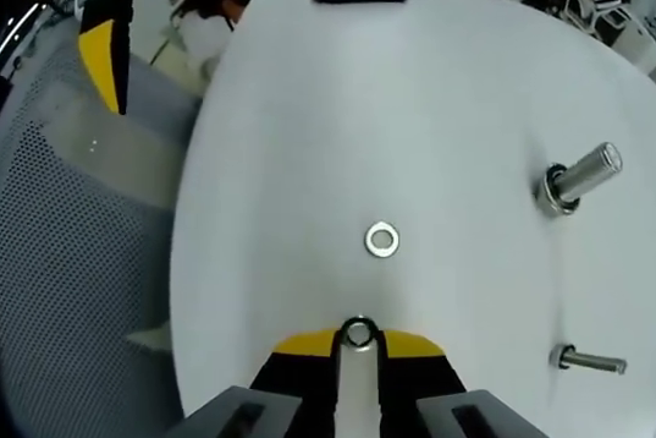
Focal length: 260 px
Operator: If the seated washer near <550, 191> were shoved to the left across the picture, would it head toward the edge or the middle?
Robot: the middle
Operator: To make the seated washer near <550, 191> bump the held washer near <360, 333> by a sideways shove, should the shove go rightward or leftward, as the camera sees it?
Robot: leftward
Operator: If the image is revealed gradually from the bottom up, which of the held washer near <360, 333> or the seated washer near <550, 191> appears last?
Robot: the seated washer
